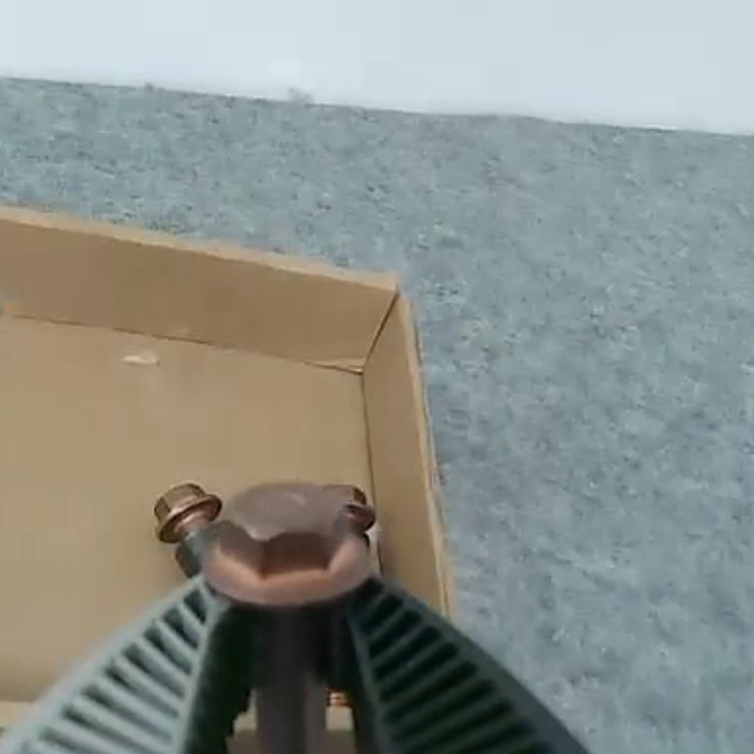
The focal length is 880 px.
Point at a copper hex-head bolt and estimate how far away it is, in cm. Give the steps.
Pixel: (188, 506)
Edges: (157, 526), (208, 493)
Span in pixels = sqrt((208 - 157)**2 + (526 - 493)**2) = 61 px
True span ~ 1.7 cm
Distance from the camera = focal length * true span / span in pixels = 880 * 1.7 / 61 = 24.5 cm
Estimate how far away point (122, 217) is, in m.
0.34
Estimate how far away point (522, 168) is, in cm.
43.6
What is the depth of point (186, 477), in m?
0.28
